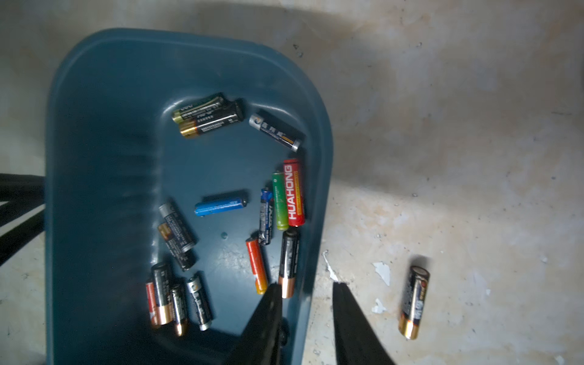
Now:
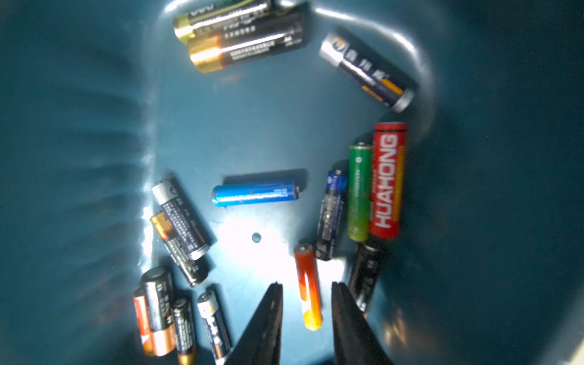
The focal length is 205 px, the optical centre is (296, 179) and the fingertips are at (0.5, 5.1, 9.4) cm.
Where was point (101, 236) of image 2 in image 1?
[126, 240]
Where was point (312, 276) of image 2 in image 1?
[258, 256]
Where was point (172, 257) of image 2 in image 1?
[170, 252]
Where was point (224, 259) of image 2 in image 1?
[204, 252]
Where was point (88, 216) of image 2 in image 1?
[118, 227]
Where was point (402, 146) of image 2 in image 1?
[296, 171]
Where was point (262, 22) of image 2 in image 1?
[216, 113]
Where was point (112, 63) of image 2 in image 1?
[138, 139]
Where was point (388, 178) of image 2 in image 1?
[290, 189]
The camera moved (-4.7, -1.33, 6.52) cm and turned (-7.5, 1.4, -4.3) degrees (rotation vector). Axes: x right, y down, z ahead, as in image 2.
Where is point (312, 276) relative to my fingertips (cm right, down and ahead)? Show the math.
Same point in image 1: (258, 256)
Lens distortion: small
With the camera's turn undone = (258, 256) rotated by (7.5, -1.4, 4.3) degrees = (250, 224)
Shift in x = 250 - 312 = -62 px
Pixels from centre = 250 - 296 = -46 px
Depth = (focal length · move right - pixels from centre · move ahead) / shift = (205 · (-4.7) - (-46) · 6.52) / (-62) = (-963.5 - (-299.92)) / (-62) = -663.58 / (-62) = 10.7 cm
Right of the camera ≈ 0.8 cm
Down from the camera ≈ 4.7 cm
From the fingertips = (right, down, depth) - fingertips = (0.8, 4.7, 10.7) - (0.5, 5.1, 9.4) = (0.3, -0.4, 1.3) cm
Between the fingers? maybe
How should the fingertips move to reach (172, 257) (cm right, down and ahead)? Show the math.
Same point in image 1: (170, 252)
Lens distortion: small
With the camera's turn undone = (170, 252) rotated by (7.5, -1.4, 4.3) degrees = (163, 214)
Shift in y = 214 - 257 = -43 px
Pixels from centre = 214 - 179 = 35 px
Depth = (focal length · move down - pixels from centre · move ahead) / shift = (205 · (-1.33) - 35 · 6.52) / (-43) = (-272.65 - 228.2) / (-43) = -500.85 / (-43) = 11.6 cm
Right of the camera ≈ -7.1 cm
Down from the camera ≈ 4.2 cm
From the fingertips = (right, down, depth) - fingertips = (-7.1, 4.2, 11.6) - (0.5, 5.1, 9.4) = (-7.6, -0.9, 2.2) cm
Between the fingers? no
